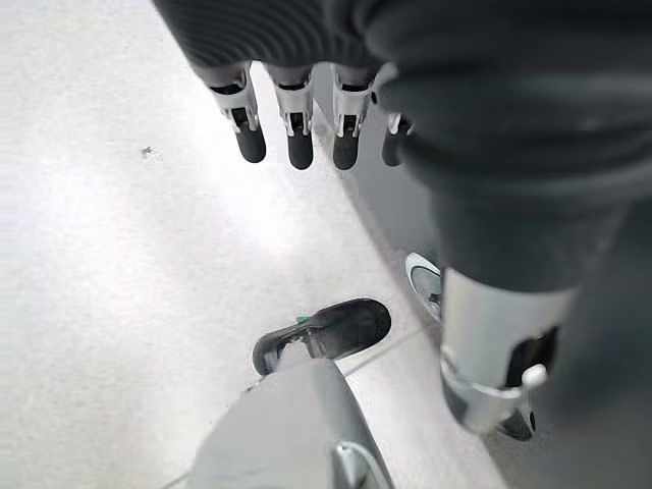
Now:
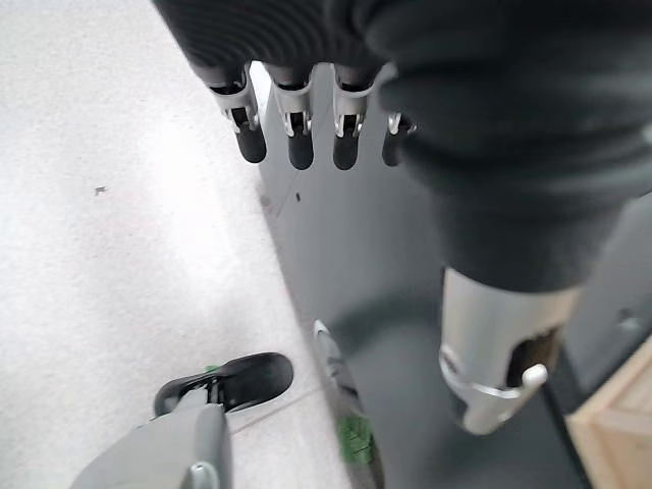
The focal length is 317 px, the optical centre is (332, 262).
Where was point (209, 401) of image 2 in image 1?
[313, 356]
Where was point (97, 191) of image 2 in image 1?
[143, 152]
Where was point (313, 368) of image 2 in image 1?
[410, 308]
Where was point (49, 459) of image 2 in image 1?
[169, 425]
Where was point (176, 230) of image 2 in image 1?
[233, 180]
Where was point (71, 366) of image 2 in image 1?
[167, 334]
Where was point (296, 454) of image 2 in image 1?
[407, 395]
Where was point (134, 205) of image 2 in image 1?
[184, 160]
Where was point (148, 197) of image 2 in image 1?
[195, 148]
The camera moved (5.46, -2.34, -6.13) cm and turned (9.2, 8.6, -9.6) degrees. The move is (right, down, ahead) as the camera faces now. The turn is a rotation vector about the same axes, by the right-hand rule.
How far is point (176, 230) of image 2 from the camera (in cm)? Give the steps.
Same point in image 1: (233, 180)
Lens distortion: small
With the camera's turn undone = (233, 180) rotated by (-9.2, -8.6, 9.6) degrees = (194, 210)
Parallax in y = 210 - 230 = -20 px
Pixels from centre = 210 - 262 = -52 px
Depth = (focal length * move down - pixels from centre * move ahead) / parallax = (317 * (-2.34) - (-52) * (-6.13)) / (-20) = (-741.78 - 318.76) / (-20) = -1060.54 / (-20) = 53.0 cm
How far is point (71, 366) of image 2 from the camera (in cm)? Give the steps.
Same point in image 1: (167, 334)
Lens distortion: small
With the camera's turn undone = (167, 334) rotated by (-9.2, -8.6, 9.6) degrees = (75, 362)
Parallax in x = 75 - 71 = 4 px, too small to triangulate
Depth ~ 42.6 cm
